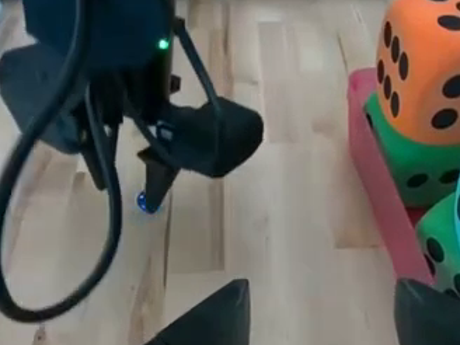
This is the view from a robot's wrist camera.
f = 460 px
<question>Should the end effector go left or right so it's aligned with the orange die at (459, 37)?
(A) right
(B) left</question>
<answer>A</answer>
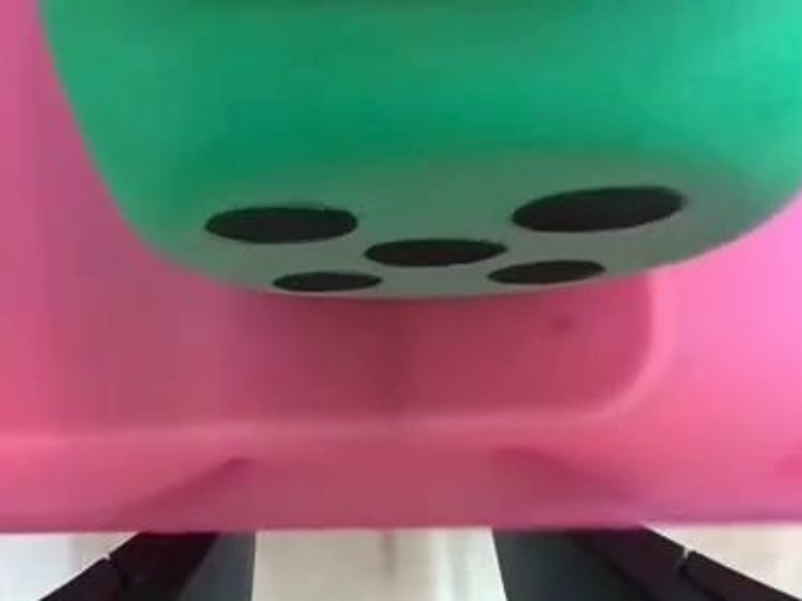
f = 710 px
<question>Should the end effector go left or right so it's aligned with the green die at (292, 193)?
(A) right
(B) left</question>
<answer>B</answer>
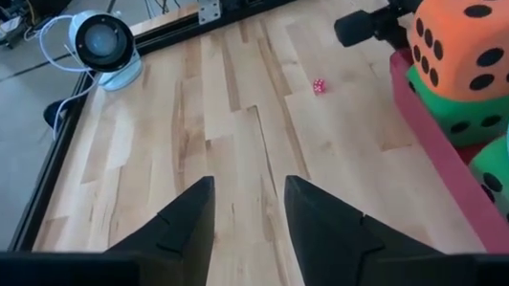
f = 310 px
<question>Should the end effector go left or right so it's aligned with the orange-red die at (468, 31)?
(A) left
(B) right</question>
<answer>B</answer>
